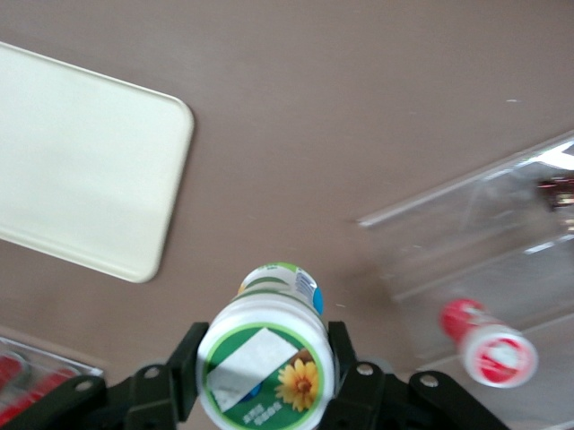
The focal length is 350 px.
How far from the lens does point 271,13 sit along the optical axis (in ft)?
1.438

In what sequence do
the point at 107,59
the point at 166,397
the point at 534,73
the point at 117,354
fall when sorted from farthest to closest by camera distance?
1. the point at 117,354
2. the point at 107,59
3. the point at 534,73
4. the point at 166,397

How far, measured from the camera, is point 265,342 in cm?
12.7

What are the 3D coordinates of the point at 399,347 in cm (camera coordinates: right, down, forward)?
(15.5, 18.9, 49.3)

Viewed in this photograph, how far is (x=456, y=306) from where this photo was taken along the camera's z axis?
382 millimetres

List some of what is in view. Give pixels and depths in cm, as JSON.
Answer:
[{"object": "small green-and-white gum bottle", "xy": [266, 358], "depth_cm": 12.7}]

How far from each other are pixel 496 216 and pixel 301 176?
0.264 m

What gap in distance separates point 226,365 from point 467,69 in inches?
18.10

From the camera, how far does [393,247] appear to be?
18.58 inches

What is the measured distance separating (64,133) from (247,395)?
0.497 meters

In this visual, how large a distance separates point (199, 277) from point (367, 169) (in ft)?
0.919

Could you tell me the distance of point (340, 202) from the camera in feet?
1.536

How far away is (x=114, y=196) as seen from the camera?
487mm

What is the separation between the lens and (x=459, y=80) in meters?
0.434

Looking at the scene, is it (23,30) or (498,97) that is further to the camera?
(23,30)

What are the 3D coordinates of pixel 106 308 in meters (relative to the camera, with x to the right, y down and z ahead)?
(-0.278, 0.140, 0.516)

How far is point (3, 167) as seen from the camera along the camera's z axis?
0.492m

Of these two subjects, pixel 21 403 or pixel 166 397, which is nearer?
pixel 166 397
